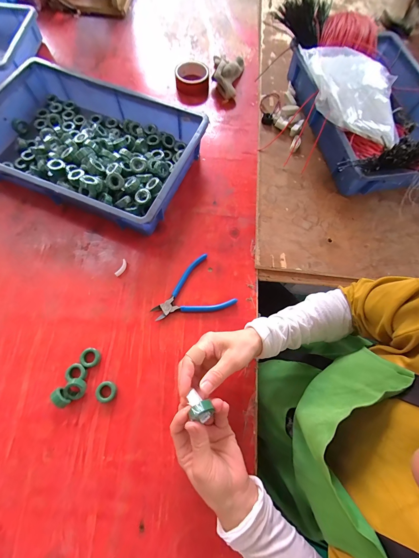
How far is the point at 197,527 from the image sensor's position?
34.6 centimetres

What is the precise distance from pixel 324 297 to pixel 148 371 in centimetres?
32.5

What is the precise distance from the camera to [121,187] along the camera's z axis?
46.9 cm

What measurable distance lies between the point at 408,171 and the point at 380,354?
366 mm

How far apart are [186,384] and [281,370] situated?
22.9 centimetres

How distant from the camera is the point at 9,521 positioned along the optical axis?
338 mm

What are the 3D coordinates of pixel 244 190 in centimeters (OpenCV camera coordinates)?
(7.9, -19.9, 54.6)

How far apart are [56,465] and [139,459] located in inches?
4.79

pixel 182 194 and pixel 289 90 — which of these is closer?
pixel 182 194

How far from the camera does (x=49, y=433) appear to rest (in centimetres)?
37.4

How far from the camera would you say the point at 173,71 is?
642mm

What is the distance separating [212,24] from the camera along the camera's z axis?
0.73 metres

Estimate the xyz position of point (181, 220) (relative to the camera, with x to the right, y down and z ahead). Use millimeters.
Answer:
(-58, -123, 511)

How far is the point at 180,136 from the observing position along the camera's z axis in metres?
0.56

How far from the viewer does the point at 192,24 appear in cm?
73.5

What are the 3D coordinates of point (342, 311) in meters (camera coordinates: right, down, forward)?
(0.216, 0.052, 0.394)

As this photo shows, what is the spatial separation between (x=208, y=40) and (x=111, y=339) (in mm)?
880

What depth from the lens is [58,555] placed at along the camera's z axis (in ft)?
1.08

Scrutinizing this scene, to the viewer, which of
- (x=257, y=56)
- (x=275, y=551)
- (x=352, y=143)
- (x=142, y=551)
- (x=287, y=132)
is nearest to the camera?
(x=275, y=551)

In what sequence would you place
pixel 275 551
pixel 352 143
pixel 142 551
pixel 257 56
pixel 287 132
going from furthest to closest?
pixel 257 56 > pixel 287 132 > pixel 352 143 > pixel 142 551 > pixel 275 551

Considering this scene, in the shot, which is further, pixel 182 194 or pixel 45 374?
pixel 182 194

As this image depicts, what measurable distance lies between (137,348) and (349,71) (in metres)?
0.70
